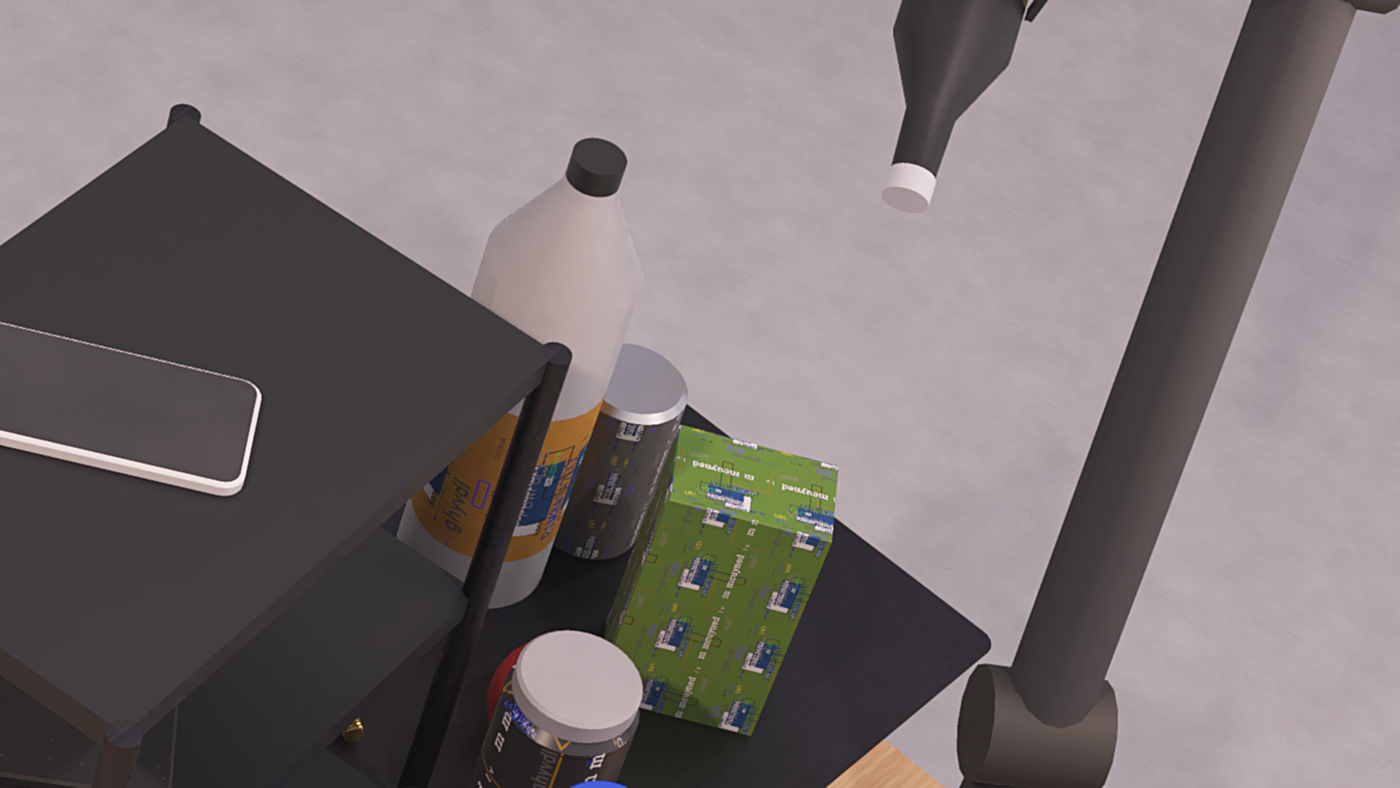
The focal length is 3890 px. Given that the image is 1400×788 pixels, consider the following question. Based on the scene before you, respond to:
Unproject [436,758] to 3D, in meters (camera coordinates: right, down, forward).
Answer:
(-0.140, 0.194, 2.068)

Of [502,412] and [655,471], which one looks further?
[655,471]

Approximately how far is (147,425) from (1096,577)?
1.740ft

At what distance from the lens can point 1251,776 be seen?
3.646 m

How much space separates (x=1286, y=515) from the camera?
154.59 inches

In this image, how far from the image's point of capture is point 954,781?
3.539 meters

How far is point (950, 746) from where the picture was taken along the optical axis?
11.710ft

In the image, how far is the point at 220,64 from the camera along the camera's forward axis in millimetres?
3989

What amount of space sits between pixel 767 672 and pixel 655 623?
2.81 inches

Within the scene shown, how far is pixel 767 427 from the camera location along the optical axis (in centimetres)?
381.4

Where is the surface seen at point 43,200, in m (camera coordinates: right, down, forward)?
(-0.637, -0.188, 3.771)

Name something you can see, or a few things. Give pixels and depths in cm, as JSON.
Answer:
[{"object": "jar", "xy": [561, 715], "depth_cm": 199.6}, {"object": "box", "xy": [722, 575], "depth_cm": 214.0}]

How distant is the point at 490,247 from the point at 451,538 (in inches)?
7.58

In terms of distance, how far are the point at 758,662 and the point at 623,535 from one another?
14.2cm

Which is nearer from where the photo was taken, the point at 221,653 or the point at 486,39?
the point at 221,653

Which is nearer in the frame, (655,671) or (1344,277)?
(655,671)

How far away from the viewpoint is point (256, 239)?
1.874 m

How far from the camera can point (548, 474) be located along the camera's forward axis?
2.173 metres
